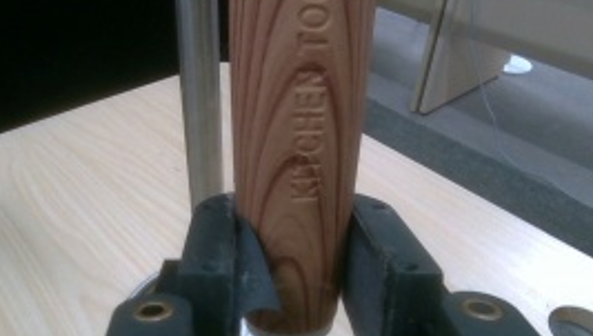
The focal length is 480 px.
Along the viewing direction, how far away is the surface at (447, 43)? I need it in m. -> 1.7 m.
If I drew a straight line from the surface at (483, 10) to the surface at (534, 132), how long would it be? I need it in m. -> 0.5 m.
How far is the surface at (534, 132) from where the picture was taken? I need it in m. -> 1.8 m.
